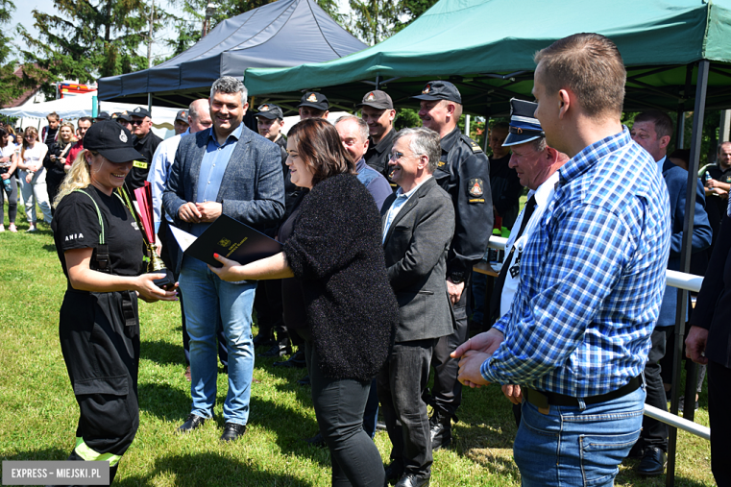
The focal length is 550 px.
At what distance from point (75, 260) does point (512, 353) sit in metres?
1.96

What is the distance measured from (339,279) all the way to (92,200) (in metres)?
1.21

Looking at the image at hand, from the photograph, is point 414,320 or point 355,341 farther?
point 414,320

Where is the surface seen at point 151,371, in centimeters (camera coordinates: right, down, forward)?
(-201, 120, 513)

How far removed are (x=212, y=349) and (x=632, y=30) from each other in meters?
3.78

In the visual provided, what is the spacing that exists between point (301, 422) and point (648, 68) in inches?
203

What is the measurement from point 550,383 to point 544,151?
1.51 meters

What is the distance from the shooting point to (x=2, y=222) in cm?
1224

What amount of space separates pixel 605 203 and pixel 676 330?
246cm

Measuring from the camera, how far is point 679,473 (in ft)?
11.7

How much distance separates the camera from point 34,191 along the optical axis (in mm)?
12401

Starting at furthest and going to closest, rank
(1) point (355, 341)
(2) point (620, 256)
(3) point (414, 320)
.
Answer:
(3) point (414, 320), (1) point (355, 341), (2) point (620, 256)

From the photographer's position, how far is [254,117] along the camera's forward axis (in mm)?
7451

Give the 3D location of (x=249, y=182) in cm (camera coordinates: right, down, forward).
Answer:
(-82, -43, 387)

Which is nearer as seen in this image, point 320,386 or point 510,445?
point 320,386

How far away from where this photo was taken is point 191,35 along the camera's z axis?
35.6m

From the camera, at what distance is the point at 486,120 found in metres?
10.1

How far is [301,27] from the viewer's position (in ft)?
36.7

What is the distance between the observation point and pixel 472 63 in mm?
4974

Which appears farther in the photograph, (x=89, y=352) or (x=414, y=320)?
(x=414, y=320)

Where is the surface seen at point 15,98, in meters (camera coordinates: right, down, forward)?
(-23.49, -9.75, 36.65)

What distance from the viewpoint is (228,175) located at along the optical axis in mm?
3821

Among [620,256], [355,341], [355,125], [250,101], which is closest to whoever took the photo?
[620,256]
